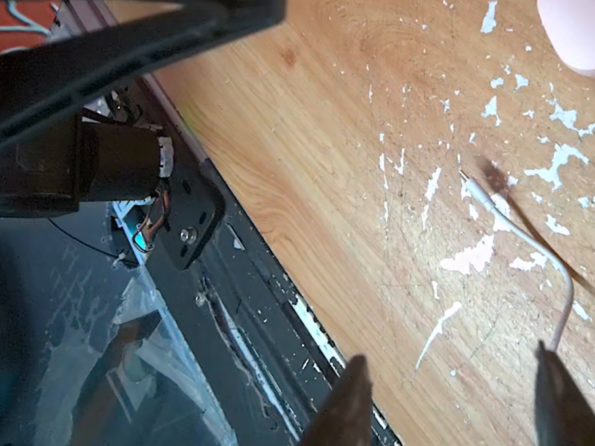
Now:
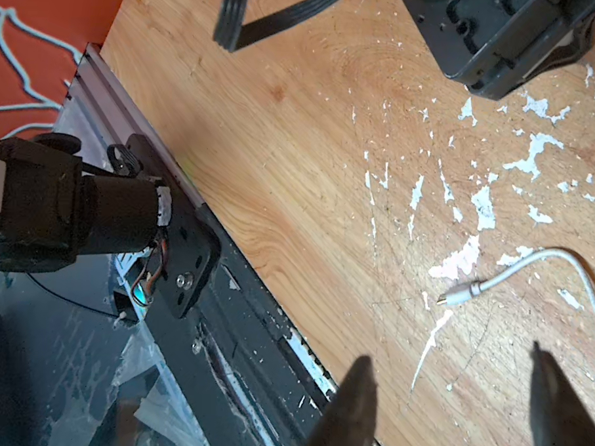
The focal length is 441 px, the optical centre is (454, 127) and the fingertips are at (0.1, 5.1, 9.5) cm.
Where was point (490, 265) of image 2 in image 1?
[502, 266]
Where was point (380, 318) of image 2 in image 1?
[388, 299]
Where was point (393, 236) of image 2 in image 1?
[406, 223]
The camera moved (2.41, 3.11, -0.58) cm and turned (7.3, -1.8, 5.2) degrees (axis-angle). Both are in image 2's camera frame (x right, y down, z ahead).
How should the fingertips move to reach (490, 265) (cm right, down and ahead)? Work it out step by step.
Same point in image 1: (502, 266)
Lens distortion: small
Without the rotation = (502, 266) rotated by (-7.3, 1.8, -5.2) degrees = (535, 325)
Disparity in y = 325 - 265 = 60 px
Pixels from centre = 325 - 127 = 198 px
Depth = (focal length * move down - pixels from centre * move ahead) / disparity = (441 * 3.11 - 198 * (-0.58)) / 60 = (1371.51 - (-114.84)) / 60 = 1486.35 / 60 = 24.8 cm
Right of the camera: about 2.0 cm
Down from the camera: about 7.2 cm
From the fingertips = (right, down, depth) - fingertips = (2.0, 7.2, 24.8) - (0.1, 5.1, 9.5) = (1.9, 2.1, 15.3) cm
Between the fingers? no
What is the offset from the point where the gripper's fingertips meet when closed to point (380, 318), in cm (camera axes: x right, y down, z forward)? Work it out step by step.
Same point in image 1: (388, 299)
Lens distortion: small
Without the rotation = (388, 299) rotated by (-7.3, 1.8, -5.2) degrees = (418, 372)
Disparity in y = 372 - 318 = 54 px
Pixels from centre = 372 - 127 = 245 px
Depth = (focal length * move down - pixels from centre * move ahead) / disparity = (441 * 3.11 - 245 * (-0.58)) / 54 = (1371.51 - (-142.1)) / 54 = 1513.61 / 54 = 28.0 cm
Right of the camera: about -4.7 cm
Down from the camera: about 11.3 cm
From the fingertips = (right, down, depth) - fingertips = (-4.7, 11.3, 28.0) - (0.1, 5.1, 9.5) = (-4.8, 6.2, 18.5) cm
Between the fingers? no
